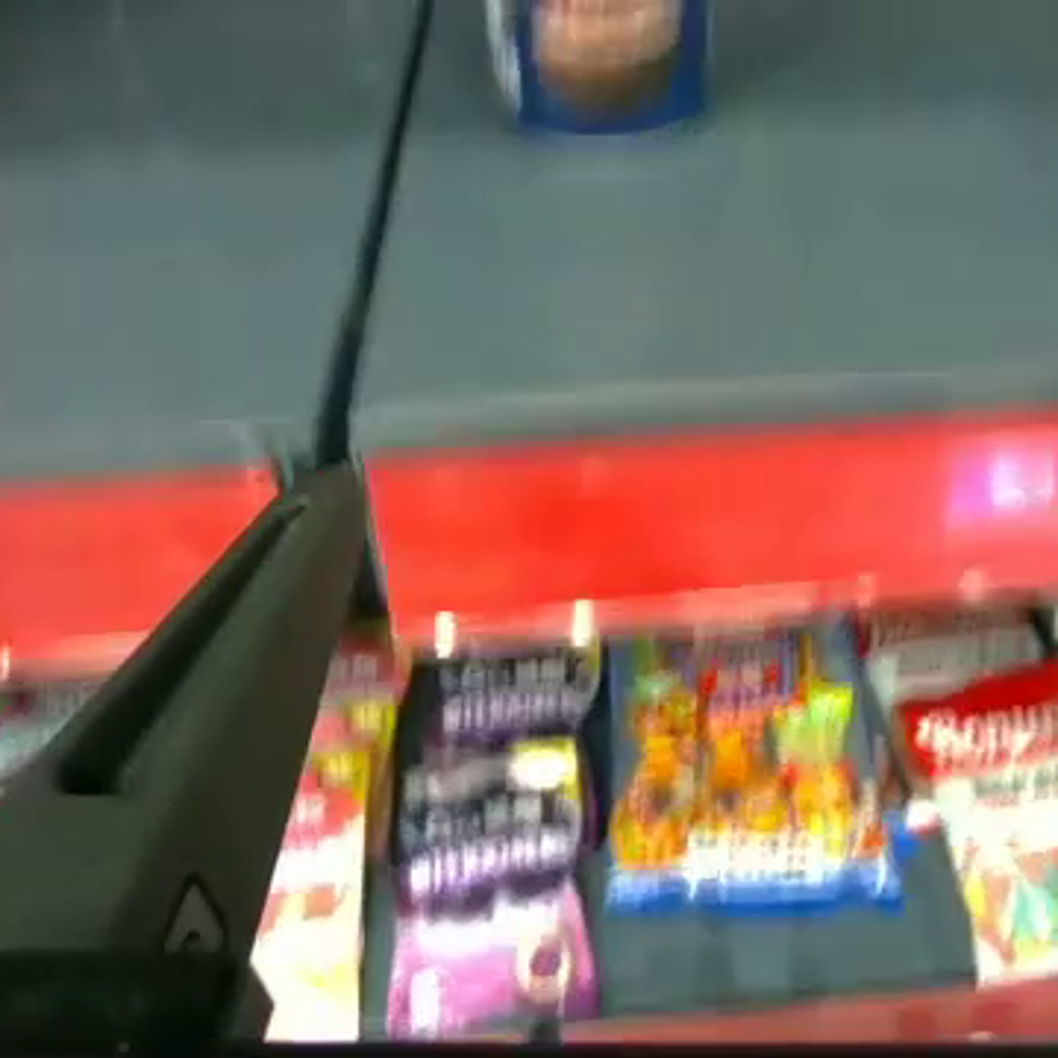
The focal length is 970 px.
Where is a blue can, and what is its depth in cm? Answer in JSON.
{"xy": [601, 60], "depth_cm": 25.2}
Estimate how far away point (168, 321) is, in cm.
21.8
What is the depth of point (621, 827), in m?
0.528
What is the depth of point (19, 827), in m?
0.070
